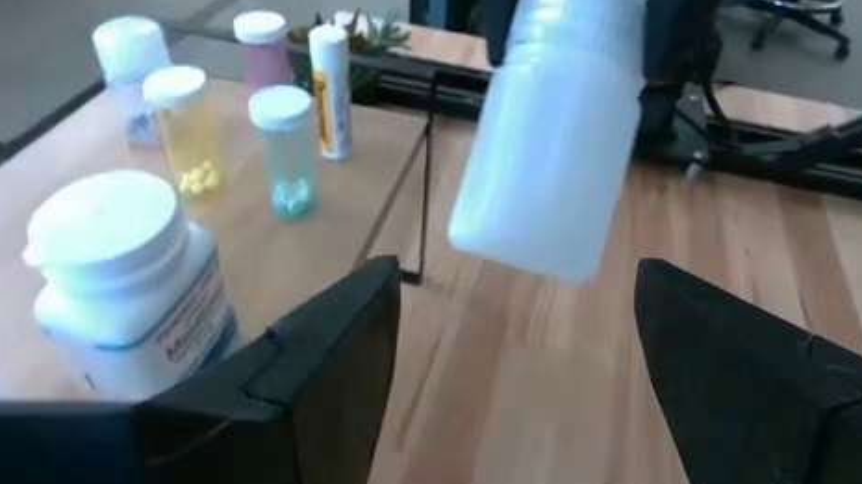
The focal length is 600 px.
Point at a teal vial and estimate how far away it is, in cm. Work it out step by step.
Position in the image: (288, 149)
Endpoints: (276, 87), (302, 214)
Size in the image = sqrt((302 - 276)^2 + (214 - 87)^2) = 130 px
Physical size ≈ 6.4 cm
Distance = focal length * physical size / size in the image = 600 * 6.4 / 130 = 29.5 cm
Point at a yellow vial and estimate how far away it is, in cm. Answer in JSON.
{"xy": [182, 132], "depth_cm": 28.4}
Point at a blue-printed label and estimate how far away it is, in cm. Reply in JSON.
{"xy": [190, 338], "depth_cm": 19.4}
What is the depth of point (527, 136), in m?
0.121
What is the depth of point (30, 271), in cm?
25.8
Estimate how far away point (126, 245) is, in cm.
16.5
